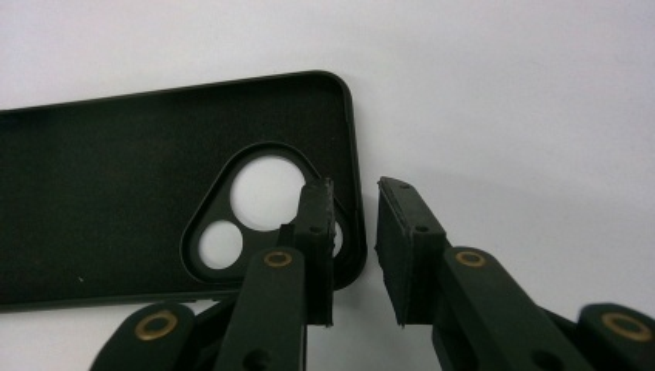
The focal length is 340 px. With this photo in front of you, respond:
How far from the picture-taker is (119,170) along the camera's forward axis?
0.133 metres

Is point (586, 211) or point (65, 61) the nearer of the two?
point (586, 211)

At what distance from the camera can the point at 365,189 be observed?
12.3 centimetres

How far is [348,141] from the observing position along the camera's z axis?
0.126m

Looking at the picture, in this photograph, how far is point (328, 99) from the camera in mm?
131

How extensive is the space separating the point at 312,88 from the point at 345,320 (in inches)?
3.41

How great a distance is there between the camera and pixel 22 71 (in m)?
0.153

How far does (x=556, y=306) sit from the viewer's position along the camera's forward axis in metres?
0.107

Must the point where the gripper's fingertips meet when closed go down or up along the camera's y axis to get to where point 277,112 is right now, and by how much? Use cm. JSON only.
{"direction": "up", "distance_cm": 3.5}

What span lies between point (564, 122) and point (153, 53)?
0.560ft

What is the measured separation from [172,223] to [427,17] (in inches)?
5.18

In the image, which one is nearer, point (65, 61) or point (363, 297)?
point (363, 297)

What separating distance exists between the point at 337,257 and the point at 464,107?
0.244ft

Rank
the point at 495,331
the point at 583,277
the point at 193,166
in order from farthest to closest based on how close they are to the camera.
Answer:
1. the point at 193,166
2. the point at 583,277
3. the point at 495,331

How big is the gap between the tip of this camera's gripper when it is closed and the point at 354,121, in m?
0.037

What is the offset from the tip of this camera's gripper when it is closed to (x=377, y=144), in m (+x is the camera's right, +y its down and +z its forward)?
(0.010, -0.022, 0.015)

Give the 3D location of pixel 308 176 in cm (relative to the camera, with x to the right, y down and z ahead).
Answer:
(-0.7, -0.3, 12.6)

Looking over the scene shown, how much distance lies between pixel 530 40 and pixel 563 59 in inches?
0.55

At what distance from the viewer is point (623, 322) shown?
0.053 meters

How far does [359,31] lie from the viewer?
0.464 feet

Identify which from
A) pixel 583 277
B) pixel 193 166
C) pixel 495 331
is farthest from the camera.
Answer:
pixel 193 166

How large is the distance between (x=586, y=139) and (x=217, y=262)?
140 millimetres

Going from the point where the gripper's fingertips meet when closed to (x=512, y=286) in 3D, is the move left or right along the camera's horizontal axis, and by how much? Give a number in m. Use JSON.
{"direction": "right", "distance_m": 0.024}

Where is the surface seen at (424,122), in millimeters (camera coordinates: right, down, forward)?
(37, -24, 128)

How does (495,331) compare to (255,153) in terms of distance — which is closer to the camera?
(495,331)

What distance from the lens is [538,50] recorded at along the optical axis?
0.131 metres

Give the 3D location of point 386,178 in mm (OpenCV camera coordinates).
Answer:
(17, -2, 95)
